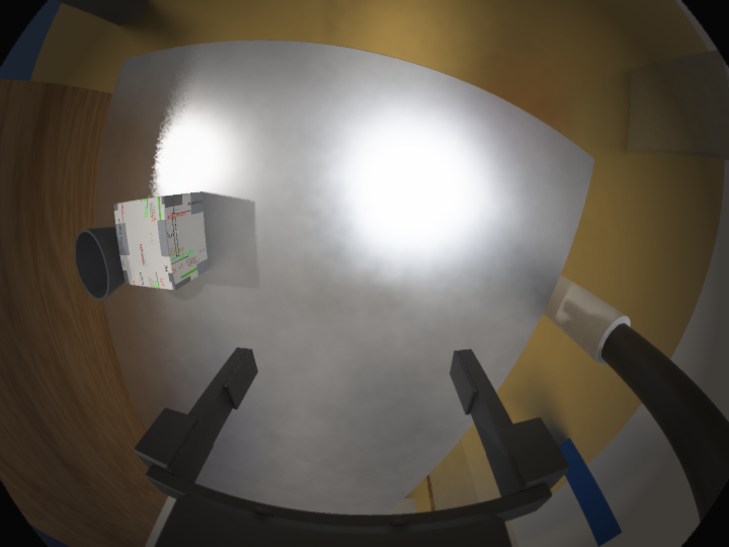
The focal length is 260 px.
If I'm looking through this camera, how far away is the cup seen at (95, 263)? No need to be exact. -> 8 inches
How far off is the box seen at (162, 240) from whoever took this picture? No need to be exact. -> 7 inches
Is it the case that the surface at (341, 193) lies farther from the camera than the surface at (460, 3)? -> nope
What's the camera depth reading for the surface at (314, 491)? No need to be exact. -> 17 inches
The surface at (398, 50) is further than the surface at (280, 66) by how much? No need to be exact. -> 27 inches
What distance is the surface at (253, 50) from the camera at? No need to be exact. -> 7 inches
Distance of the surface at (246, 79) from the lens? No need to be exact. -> 7 inches
